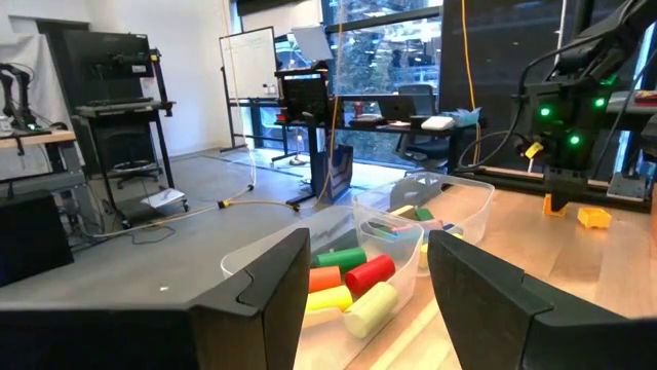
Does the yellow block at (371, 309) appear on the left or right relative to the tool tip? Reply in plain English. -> With the gripper as reference, the yellow block at (371, 309) sits to the right.
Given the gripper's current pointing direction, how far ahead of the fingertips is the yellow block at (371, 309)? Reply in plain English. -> In the pointing direction, the distance still to close between the jaws and the yellow block at (371, 309) is 170 millimetres.
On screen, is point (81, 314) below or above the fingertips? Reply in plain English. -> In the picture, point (81, 314) is below the fingertips.
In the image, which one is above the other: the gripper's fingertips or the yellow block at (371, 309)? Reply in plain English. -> The gripper's fingertips appear above the yellow block at (371, 309) in the image.
